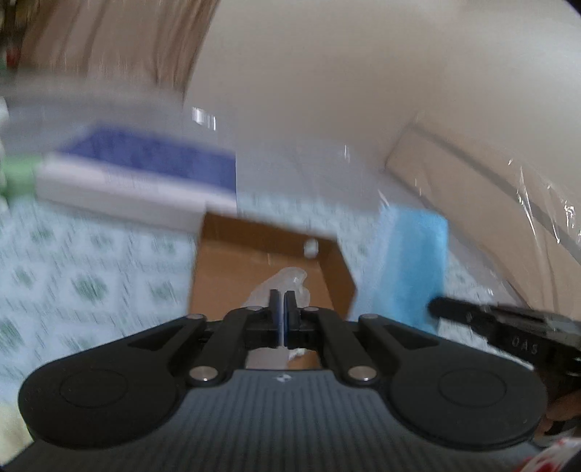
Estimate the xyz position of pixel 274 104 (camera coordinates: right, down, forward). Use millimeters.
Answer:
(-42, -580, 1153)

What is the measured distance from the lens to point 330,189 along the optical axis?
0.812 meters

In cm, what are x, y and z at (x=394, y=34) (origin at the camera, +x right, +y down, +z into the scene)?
(58.4, -103.5, 106.2)

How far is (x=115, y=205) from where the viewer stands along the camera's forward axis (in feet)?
1.142

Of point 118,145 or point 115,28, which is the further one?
point 115,28

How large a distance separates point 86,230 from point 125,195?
8.3 centimetres

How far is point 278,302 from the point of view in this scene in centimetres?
11.9

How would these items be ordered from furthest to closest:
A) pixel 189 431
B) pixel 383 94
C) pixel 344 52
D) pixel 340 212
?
pixel 383 94 → pixel 344 52 → pixel 340 212 → pixel 189 431

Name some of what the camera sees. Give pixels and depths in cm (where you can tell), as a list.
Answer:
- open brown cardboard box (231, 269): 38.0 cm
- mask (410, 265): 21.0 cm
- clear plastic bag (280, 285)

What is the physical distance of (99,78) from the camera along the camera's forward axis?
1.158m

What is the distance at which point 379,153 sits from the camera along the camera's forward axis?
1.529 meters

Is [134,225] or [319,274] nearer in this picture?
[134,225]

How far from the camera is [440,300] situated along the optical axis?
0.179 meters

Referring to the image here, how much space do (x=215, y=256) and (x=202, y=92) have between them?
924 mm

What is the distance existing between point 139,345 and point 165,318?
236 millimetres

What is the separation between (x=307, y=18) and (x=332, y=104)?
0.463 metres

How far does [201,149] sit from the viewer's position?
1.870 ft

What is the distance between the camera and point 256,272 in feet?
1.297
